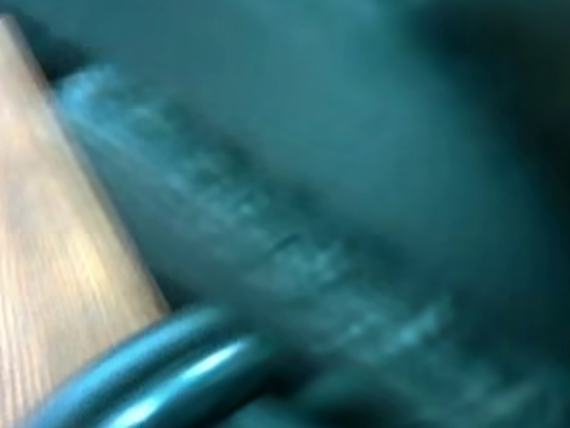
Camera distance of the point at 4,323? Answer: 463 millimetres
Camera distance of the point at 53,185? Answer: 562 millimetres
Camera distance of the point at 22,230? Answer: 531 millimetres
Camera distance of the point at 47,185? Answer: 564 millimetres
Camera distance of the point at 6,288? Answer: 488 millimetres
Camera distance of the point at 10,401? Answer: 416 millimetres
